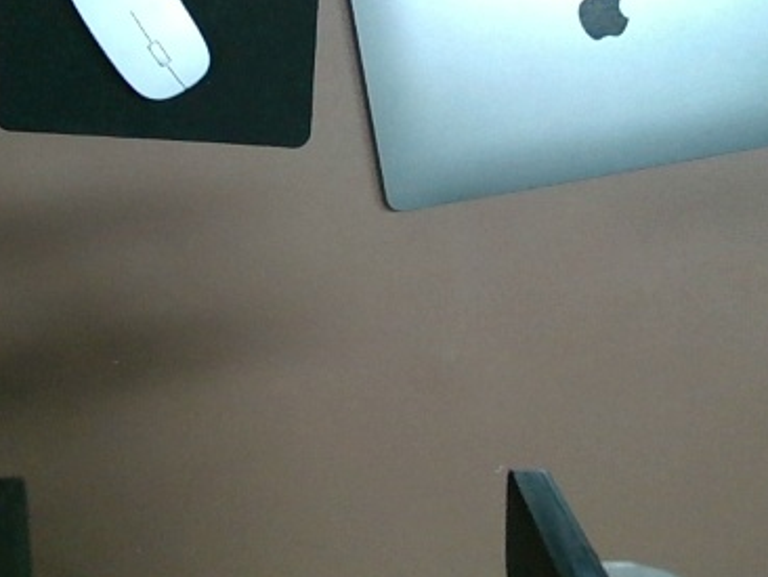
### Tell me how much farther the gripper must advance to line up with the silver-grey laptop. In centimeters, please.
35.4 centimetres

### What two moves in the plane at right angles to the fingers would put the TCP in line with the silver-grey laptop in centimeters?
right: 18.1 centimetres; up: 14.5 centimetres

